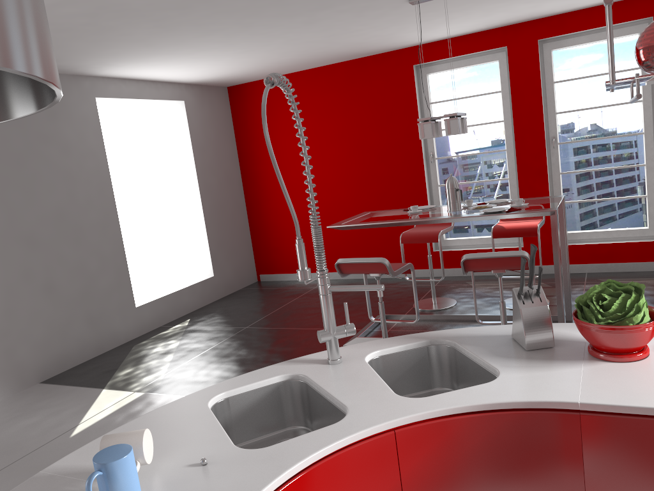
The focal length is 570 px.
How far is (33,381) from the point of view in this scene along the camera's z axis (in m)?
4.74

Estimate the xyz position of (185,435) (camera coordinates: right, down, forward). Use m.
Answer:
(-0.37, 0.50, 1.48)

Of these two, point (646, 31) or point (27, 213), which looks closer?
point (646, 31)

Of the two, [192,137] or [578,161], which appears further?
[192,137]

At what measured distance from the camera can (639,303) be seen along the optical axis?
1557 mm

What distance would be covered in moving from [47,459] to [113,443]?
253 centimetres

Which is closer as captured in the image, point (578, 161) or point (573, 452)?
point (573, 452)

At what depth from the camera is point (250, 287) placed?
743 cm

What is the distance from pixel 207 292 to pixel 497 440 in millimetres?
5672

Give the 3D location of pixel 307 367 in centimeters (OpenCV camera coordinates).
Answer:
(-6, 40, 185)

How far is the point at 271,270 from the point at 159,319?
6.31ft

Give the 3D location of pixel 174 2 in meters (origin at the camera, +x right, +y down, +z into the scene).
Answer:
(-0.94, -1.50, 3.49)

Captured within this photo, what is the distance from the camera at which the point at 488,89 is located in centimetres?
608

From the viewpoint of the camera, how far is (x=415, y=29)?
530 centimetres

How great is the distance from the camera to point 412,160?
647cm

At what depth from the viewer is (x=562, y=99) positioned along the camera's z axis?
5784 millimetres

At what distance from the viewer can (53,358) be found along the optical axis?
4.91m

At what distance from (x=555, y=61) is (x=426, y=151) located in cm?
161

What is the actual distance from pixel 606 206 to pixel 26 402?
5613mm

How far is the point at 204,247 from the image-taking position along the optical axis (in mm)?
6901

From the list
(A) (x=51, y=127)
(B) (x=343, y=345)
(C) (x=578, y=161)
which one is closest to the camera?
(B) (x=343, y=345)

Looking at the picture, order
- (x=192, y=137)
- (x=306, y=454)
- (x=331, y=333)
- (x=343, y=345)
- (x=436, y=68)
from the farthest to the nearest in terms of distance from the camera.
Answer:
(x=192, y=137) → (x=436, y=68) → (x=343, y=345) → (x=331, y=333) → (x=306, y=454)

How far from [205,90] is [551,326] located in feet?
19.9
